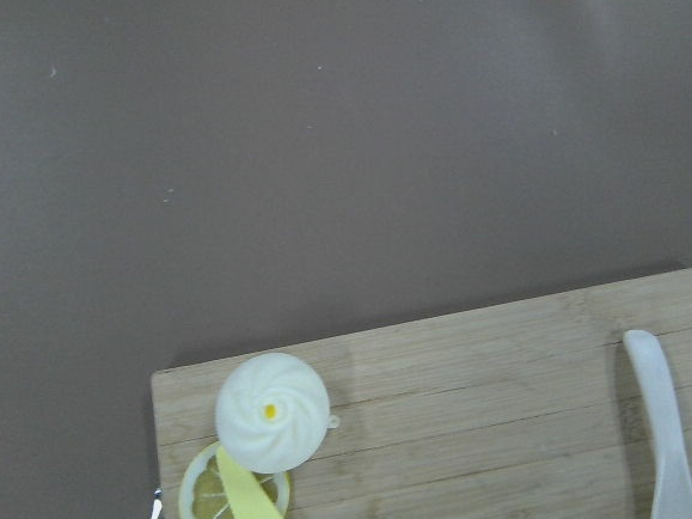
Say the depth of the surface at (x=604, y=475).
300 millimetres.
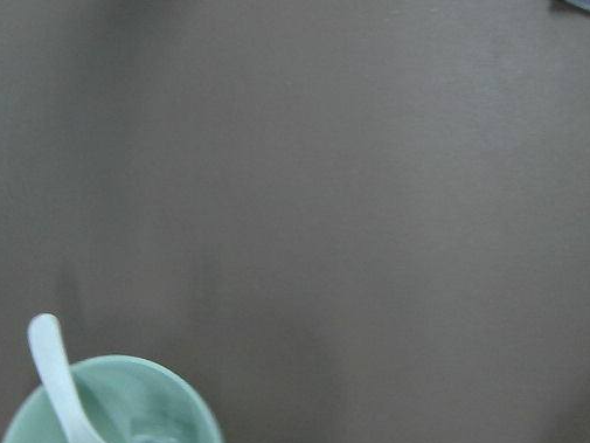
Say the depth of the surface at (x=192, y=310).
364 millimetres.
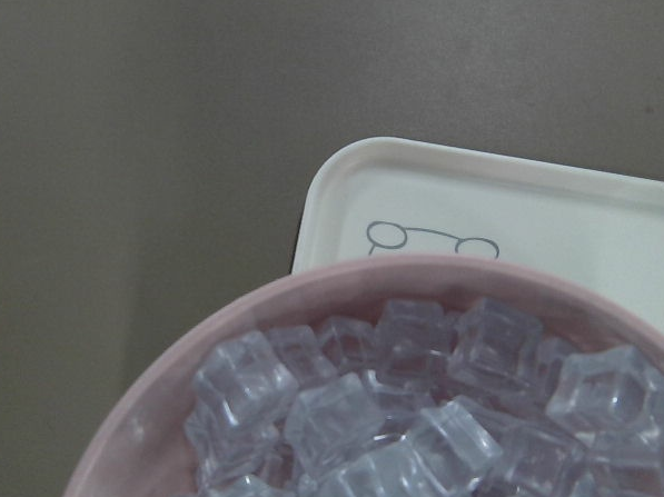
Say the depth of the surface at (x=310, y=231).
232 millimetres.
